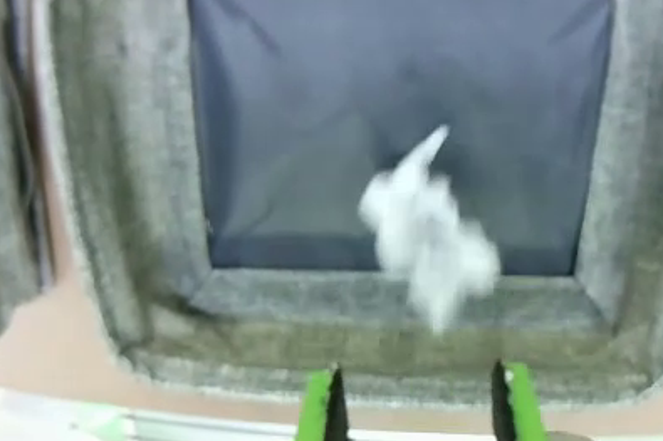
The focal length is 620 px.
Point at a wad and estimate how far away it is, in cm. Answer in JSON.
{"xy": [427, 237], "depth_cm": 31.5}
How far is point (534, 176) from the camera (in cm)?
30.9
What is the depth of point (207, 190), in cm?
31.8
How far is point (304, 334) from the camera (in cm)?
33.9
